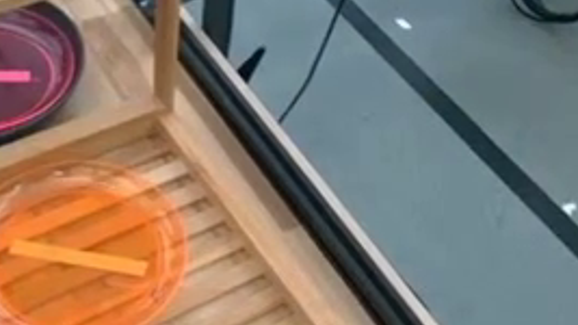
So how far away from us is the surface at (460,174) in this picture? 1.899 meters
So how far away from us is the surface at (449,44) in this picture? 2.258 meters
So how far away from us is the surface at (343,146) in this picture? 1.899 meters
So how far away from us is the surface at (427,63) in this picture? 2.180 meters
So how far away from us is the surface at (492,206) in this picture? 1.842 meters
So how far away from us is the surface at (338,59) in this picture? 2.134 meters
